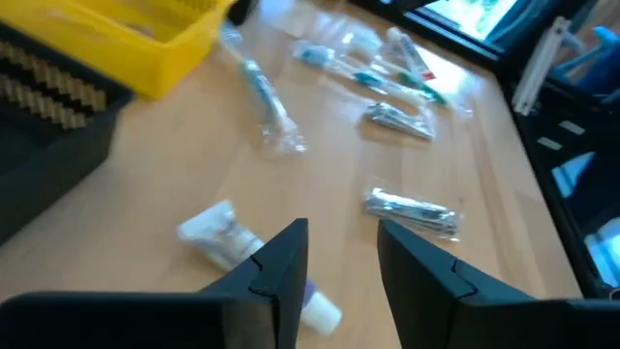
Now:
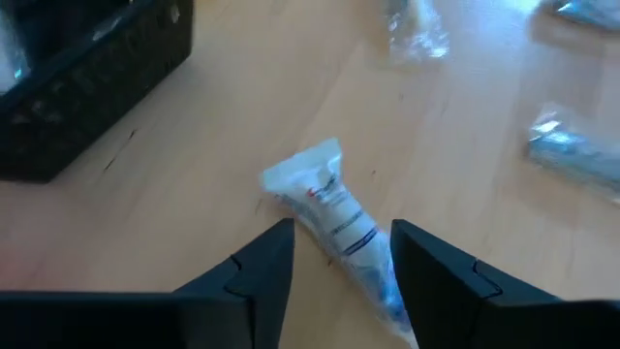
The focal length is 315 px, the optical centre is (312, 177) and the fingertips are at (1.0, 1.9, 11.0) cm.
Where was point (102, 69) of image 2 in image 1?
[47, 173]
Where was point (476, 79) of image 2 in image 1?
[326, 165]
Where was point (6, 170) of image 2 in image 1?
out of view
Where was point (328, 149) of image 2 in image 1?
[224, 207]
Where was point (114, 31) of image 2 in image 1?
[65, 147]
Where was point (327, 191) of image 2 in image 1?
[230, 228]
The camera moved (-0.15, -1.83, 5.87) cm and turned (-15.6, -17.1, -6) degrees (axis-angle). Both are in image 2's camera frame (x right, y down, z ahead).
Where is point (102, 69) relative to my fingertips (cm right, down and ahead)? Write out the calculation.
Match in image 1: (47, 173)
Lens distortion: small
With the camera's turn undone = (47, 173) rotated by (15.6, 17.1, 6) degrees = (176, 73)
Disparity in x = 176 − 102 = 74 px
Pixels from centre = 176 − 312 = -136 px
Depth = (focal length × move right − pixels from centre × move ahead) ÷ disparity = (315 × (-0.15) − (-136) × 5.87) ÷ 74 = (-47.25 − (-798.32)) ÷ 74 = 751.07 ÷ 74 = 10.1 cm
Right of the camera ≈ -6.9 cm
Down from the camera ≈ -3.5 cm
Offset = (right, down, depth) − fingertips = (-6.9, -3.5, 10.1) − (1.0, 1.9, 11.0) = (-7.9, -5.4, -0.9) cm
Between the fingers? no
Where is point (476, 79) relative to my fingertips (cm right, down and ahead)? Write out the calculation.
Match in image 1: (326, 165)
Lens distortion: small
With the camera's turn undone = (326, 165) rotated by (15.6, 17.1, 6) degrees = (434, 79)
Disparity in x = 434 − 476 = -42 px
Pixels from centre = 434 − 312 = 122 px
Depth = (focal length × move right − pixels from centre × move ahead) ÷ disparity = (315 × (-0.15) − 122 × 5.87) ÷ (-42) = (-47.25 − 716.14) ÷ (-42) = -763.39 ÷ (-42) = 18.2 cm
Right of the camera = (x − centre x) × depth ÷ focal length = (476 − 312) × 18.2 ÷ 315 = 9.5 cm
Down from the camera = (y − centre y) × depth ÷ focal length = (79 − 177) × 18.2 ÷ 315 = -5.7 cm
Offset = (right, down, depth) − fingertips = (9.5, -5.7, 18.2) − (1.0, 1.9, 11.0) = (8.5, -7.6, 7.2) cm
Between the fingers? no
